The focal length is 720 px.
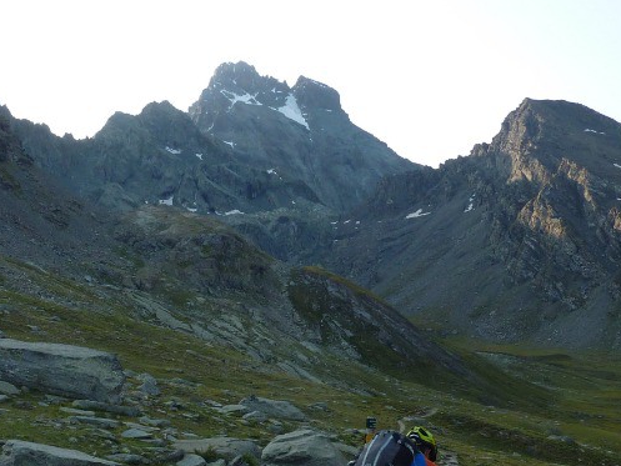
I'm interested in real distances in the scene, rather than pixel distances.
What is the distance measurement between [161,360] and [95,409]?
91.1 ft

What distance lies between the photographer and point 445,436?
215ft

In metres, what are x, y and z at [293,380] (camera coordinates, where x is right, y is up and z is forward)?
(-1.93, -15.62, 75.02)

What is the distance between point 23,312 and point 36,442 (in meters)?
36.1

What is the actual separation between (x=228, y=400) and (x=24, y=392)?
1744 centimetres

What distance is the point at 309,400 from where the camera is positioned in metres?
59.9

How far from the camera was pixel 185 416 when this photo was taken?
37833mm

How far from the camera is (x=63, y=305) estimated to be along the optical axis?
72294 millimetres

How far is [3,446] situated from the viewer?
23.7 m

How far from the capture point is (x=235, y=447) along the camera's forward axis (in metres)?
31.6

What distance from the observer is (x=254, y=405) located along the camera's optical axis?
151 ft

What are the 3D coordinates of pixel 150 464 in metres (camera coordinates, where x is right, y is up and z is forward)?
(-6.46, -9.35, 27.88)

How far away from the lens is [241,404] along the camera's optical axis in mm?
45762

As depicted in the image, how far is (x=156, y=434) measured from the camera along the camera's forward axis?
32013mm

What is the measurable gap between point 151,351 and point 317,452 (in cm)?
3343

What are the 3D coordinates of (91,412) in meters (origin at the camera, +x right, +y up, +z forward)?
(-10.16, -8.37, 32.00)
